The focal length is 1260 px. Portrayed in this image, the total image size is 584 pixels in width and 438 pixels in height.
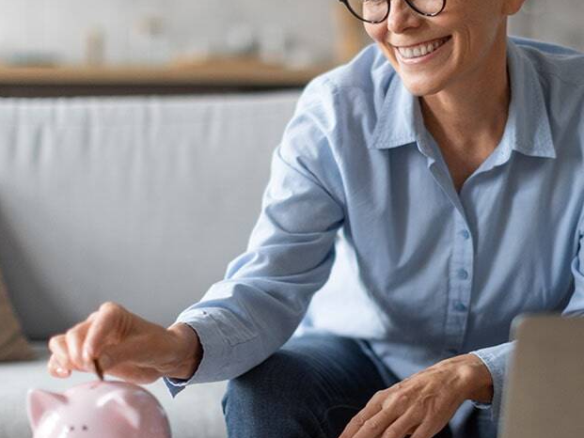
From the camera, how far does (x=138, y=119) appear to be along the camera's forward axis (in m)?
2.57

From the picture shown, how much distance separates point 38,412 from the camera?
1.16 metres

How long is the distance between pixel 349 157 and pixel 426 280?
0.20 m

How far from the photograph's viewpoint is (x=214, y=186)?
2.48 meters

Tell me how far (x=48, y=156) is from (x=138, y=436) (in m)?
1.45

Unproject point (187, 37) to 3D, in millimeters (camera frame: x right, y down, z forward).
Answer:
(-451, -791, 5532)

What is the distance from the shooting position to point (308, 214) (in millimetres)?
1674

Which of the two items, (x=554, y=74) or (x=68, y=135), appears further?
(x=68, y=135)

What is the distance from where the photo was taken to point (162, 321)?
2482mm

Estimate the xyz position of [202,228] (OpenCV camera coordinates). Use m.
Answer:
(-0.17, 0.02, 2.46)

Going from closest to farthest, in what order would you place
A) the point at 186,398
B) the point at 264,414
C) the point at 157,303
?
the point at 264,414
the point at 186,398
the point at 157,303

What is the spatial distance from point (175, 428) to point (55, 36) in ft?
12.4

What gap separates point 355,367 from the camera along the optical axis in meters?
1.77

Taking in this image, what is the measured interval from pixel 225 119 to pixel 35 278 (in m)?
0.48

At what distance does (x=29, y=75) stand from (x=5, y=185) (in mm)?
2351

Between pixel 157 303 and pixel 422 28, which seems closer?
pixel 422 28

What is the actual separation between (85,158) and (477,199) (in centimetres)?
104

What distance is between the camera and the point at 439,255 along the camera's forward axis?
5.68 feet

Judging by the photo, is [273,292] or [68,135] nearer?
[273,292]

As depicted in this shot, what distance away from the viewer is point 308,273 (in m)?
1.68

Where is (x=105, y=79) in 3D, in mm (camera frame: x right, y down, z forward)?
(-694, -523, 4788)

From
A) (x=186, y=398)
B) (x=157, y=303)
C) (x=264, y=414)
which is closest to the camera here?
(x=264, y=414)

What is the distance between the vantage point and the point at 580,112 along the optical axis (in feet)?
5.71
